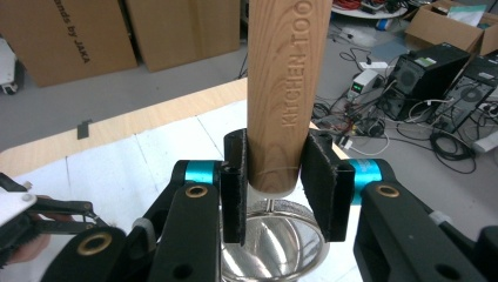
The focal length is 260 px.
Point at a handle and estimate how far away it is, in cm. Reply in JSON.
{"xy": [288, 21], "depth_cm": 7.3}
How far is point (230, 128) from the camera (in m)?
0.53
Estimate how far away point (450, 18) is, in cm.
204.1
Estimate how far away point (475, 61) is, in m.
1.43
